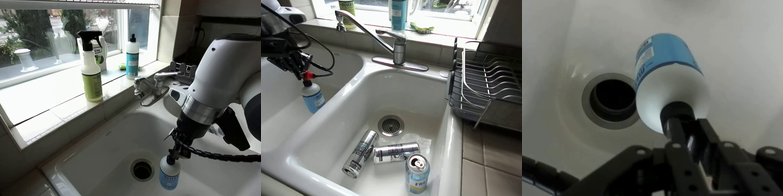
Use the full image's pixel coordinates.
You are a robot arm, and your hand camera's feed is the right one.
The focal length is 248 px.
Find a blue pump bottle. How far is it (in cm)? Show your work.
Pixel: (673, 77)
Opposite edges: (635, 93), (699, 67)
Size in pixels = sqrt((699 - 635)^2 + (93 - 67)^2) = 69 px
True size ≈ 5.5 cm
Distance from the camera = focal length * true size / size in pixels = 248 * 5.5 / 69 = 19.8 cm
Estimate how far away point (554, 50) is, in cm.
37.2
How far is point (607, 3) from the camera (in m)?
0.360
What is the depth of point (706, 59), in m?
0.402
